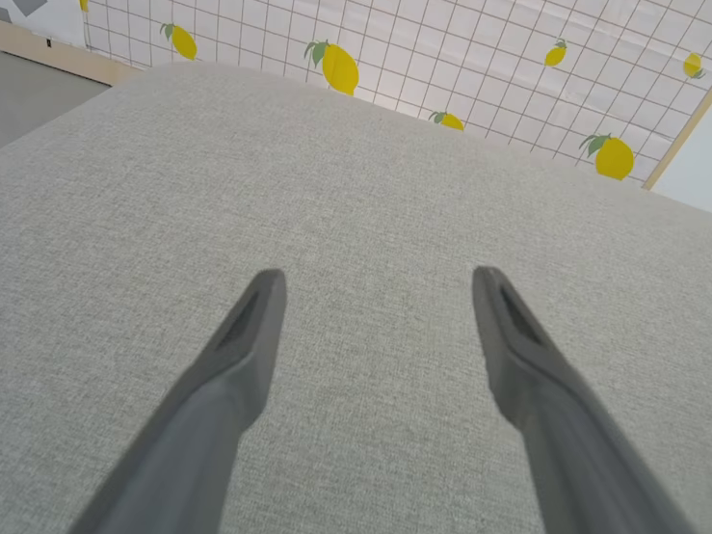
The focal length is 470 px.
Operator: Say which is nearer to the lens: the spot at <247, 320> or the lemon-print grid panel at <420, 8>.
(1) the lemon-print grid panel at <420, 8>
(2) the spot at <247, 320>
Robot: (2) the spot at <247, 320>
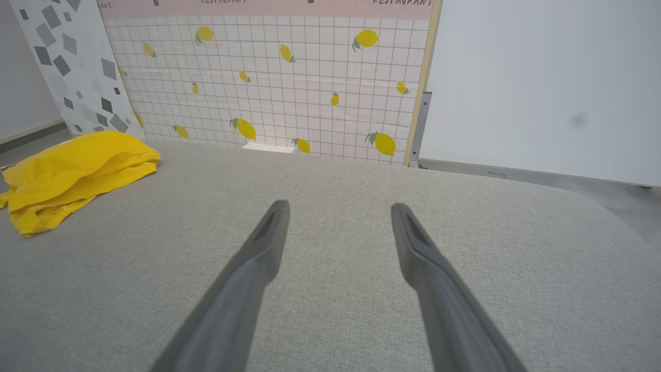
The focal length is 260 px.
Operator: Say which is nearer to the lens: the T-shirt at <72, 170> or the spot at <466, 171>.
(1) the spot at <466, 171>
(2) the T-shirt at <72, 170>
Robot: (2) the T-shirt at <72, 170>
